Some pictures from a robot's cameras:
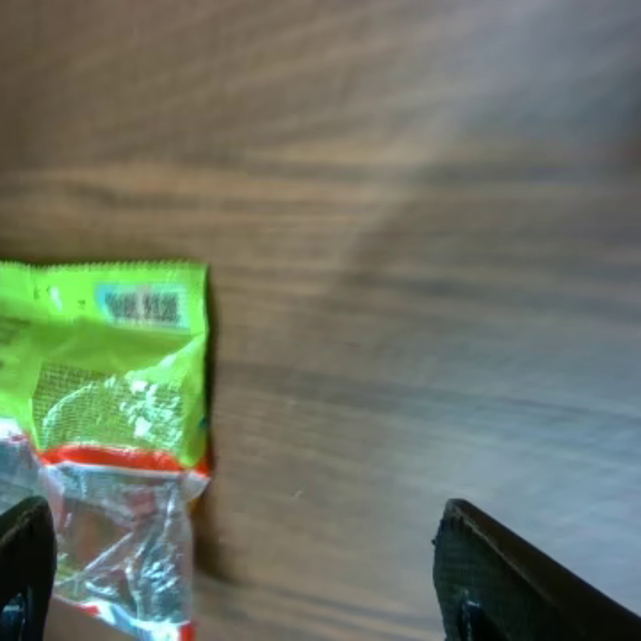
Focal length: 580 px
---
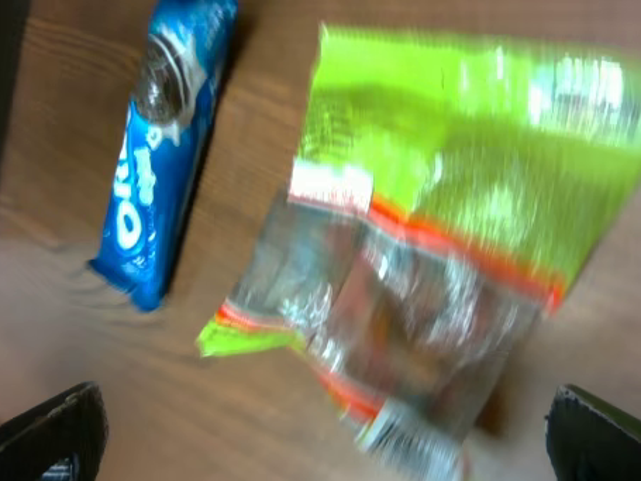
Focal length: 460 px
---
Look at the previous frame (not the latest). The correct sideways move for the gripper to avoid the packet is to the right.
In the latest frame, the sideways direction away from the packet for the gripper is left.
